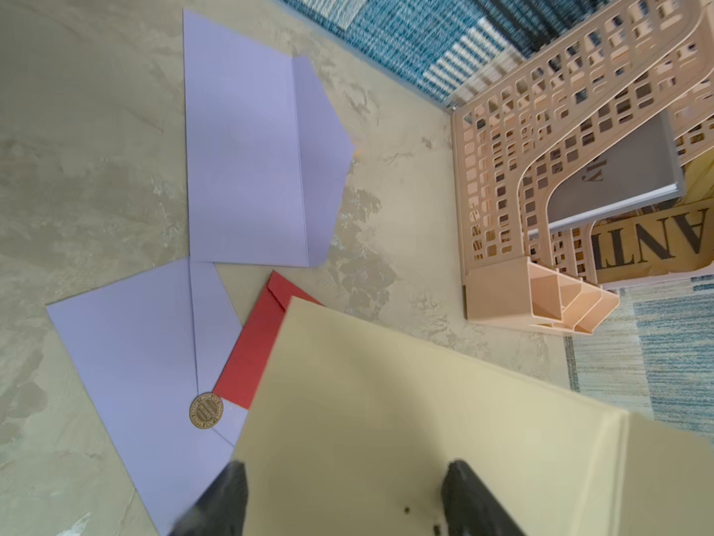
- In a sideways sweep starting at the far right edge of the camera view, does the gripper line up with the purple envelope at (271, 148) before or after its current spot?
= after
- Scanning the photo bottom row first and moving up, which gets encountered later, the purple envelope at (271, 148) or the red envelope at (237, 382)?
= the purple envelope
